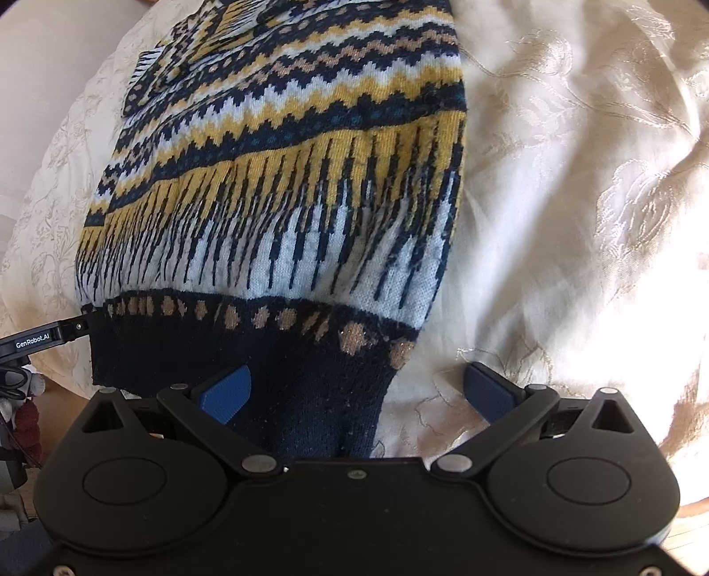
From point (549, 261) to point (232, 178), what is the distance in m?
0.175

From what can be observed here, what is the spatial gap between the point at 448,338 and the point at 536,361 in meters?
0.038

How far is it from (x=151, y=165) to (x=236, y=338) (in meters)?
0.199

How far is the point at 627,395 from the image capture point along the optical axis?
9.4 cm

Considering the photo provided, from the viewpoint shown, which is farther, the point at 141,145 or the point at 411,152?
the point at 141,145

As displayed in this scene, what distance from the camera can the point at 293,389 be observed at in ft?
0.449

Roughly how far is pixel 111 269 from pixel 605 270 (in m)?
0.323

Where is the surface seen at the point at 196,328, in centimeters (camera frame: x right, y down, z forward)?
(-9.0, 2.1, 16.7)

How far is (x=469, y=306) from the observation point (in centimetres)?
12.5

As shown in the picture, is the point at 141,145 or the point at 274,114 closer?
the point at 274,114

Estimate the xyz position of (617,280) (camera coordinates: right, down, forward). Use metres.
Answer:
(0.099, -0.004, 0.096)

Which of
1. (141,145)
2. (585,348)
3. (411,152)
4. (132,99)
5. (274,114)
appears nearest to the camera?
(585,348)

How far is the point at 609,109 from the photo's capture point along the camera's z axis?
0.102 m

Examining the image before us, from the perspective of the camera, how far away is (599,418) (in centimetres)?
6.7

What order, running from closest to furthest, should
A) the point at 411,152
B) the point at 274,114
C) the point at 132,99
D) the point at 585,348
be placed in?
the point at 585,348, the point at 411,152, the point at 274,114, the point at 132,99

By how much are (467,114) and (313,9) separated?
18.7 cm

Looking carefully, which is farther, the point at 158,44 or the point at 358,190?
the point at 158,44

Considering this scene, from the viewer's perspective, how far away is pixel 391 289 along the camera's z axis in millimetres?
124

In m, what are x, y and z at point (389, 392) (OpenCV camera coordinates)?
(0.013, 0.042, 0.134)

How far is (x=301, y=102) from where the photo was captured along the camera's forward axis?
0.551ft

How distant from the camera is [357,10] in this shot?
173 millimetres

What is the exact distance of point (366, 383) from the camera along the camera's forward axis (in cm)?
12.7
